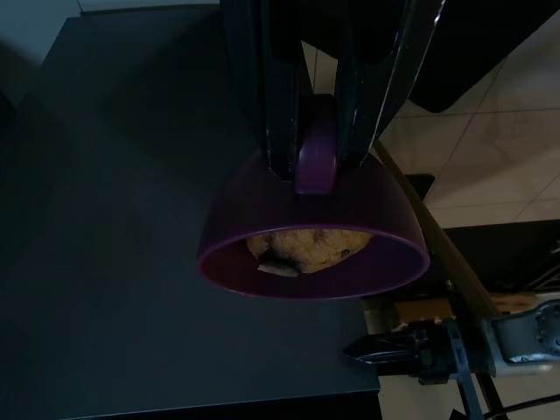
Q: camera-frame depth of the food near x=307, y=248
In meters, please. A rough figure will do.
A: Looks like 0.15 meters.
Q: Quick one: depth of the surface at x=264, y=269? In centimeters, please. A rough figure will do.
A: The depth is 16 centimeters.
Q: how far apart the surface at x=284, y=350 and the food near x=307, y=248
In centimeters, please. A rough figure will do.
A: Roughly 27 centimeters in a straight line.
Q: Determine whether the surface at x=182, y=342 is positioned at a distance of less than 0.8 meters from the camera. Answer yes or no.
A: Yes.
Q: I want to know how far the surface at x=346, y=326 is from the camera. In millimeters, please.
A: Around 399 millimeters.
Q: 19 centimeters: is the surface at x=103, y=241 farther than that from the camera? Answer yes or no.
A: Yes.
